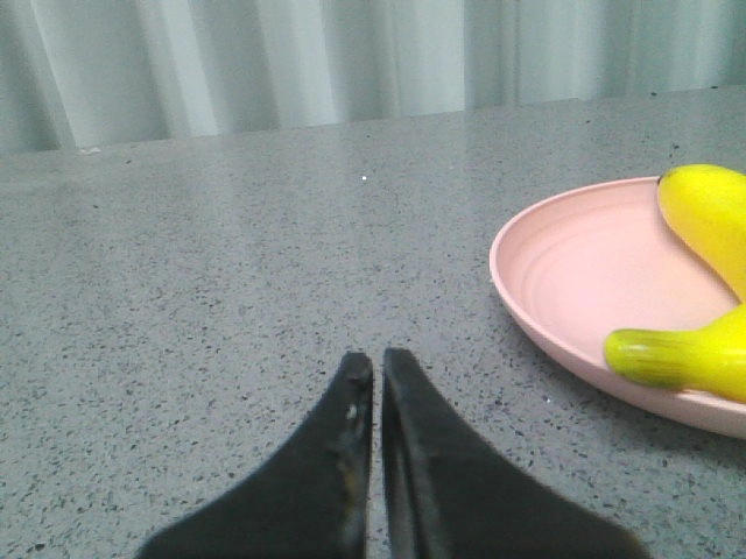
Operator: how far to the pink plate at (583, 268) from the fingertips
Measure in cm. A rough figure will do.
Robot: My estimate: 21 cm.
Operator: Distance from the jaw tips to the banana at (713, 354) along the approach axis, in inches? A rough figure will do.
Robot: Looks like 2 in.
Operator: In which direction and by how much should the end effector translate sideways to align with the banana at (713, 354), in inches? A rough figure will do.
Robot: It's 4 in to the right.
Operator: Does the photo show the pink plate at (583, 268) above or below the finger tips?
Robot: The pink plate at (583, 268) appears above the finger tips in the photo.
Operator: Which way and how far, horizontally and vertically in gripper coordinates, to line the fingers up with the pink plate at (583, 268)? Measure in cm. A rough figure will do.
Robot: Shift 11 cm to the right and 4 cm down.
